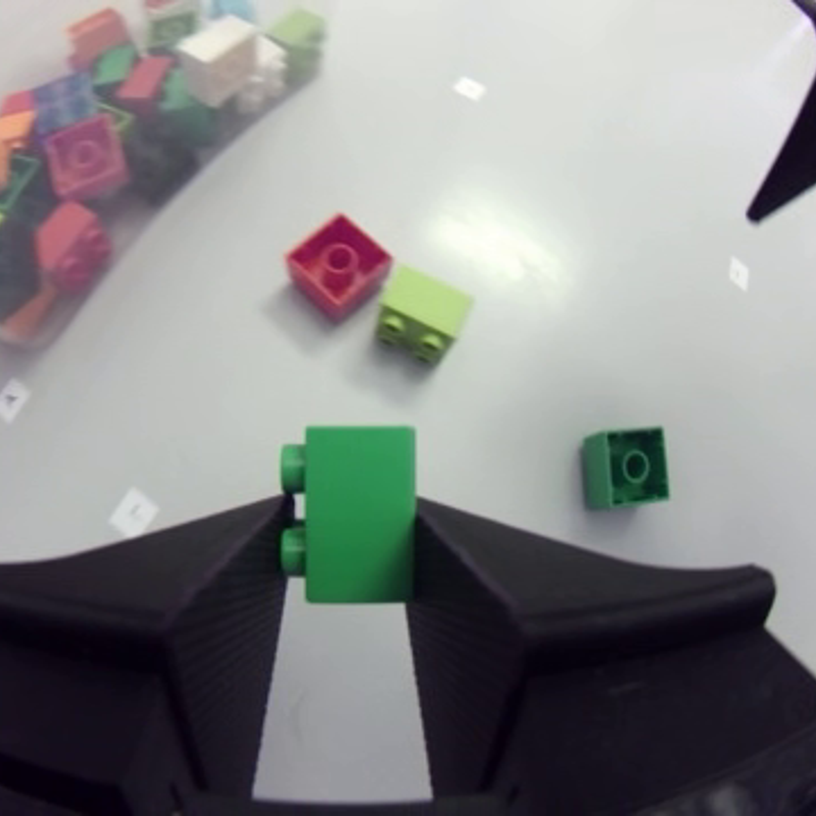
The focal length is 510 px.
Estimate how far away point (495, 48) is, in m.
0.28
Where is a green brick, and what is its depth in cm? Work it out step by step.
Pixel: (359, 511)
Edges: (347, 427), (347, 604)
Size in the image = 604 - 427 = 177 px
Real size ≈ 3.5 cm
Depth = focal length · real size / size in the image = 510 · 3.5 / 177 = 10.1 cm
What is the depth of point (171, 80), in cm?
17.0
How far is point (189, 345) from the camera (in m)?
0.21
